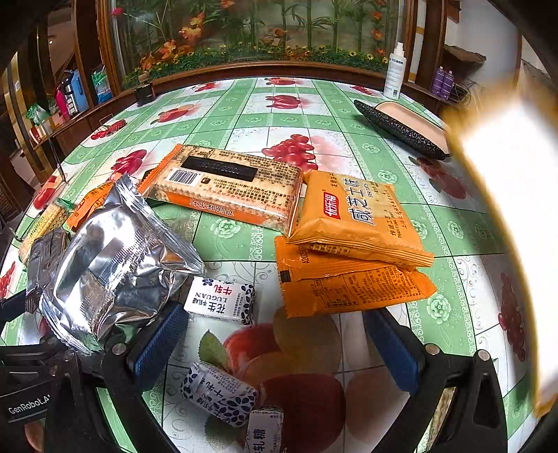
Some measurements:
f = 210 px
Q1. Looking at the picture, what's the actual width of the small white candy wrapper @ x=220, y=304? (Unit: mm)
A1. 20 mm

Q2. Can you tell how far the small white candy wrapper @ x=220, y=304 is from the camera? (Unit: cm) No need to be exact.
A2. 10 cm

